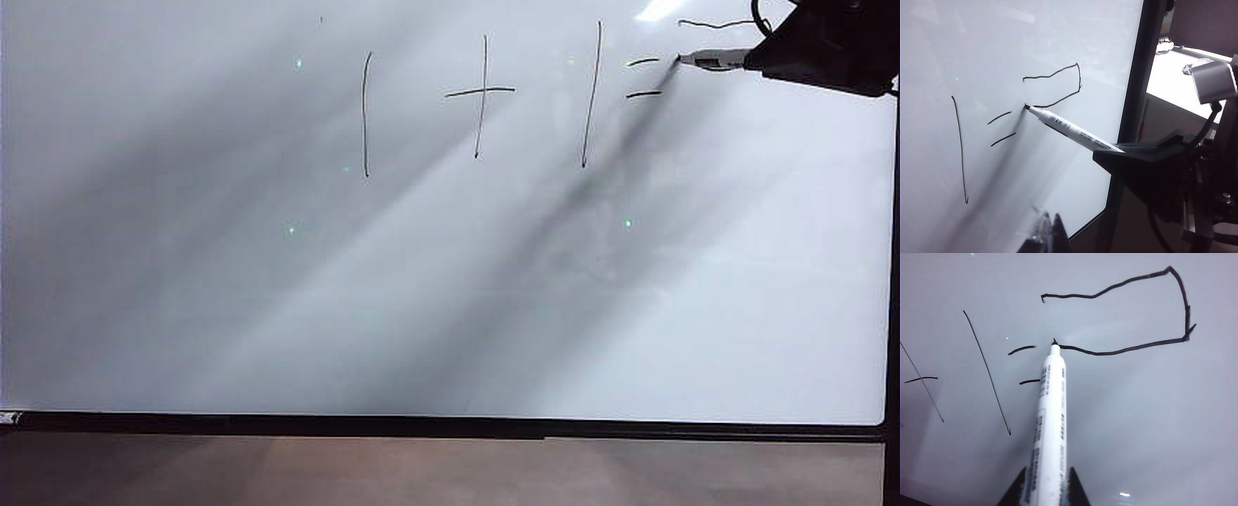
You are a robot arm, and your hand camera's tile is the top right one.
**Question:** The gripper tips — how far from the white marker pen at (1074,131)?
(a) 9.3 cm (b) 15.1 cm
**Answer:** b

